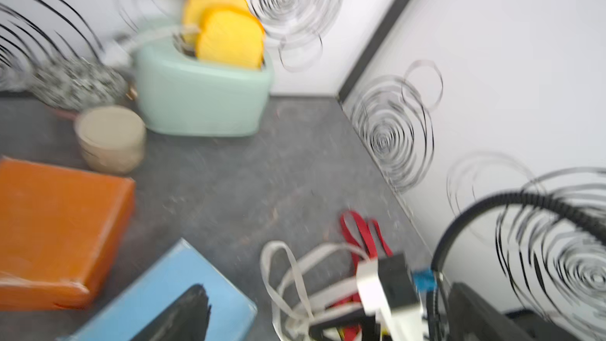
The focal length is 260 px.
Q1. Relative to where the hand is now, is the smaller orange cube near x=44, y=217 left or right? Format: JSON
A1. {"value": "left"}

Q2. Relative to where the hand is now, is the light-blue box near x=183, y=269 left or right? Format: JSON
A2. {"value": "left"}

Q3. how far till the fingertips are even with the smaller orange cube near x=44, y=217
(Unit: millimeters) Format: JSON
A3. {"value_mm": 163}

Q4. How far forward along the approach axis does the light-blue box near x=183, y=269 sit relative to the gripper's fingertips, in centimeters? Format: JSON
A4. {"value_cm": 15.9}

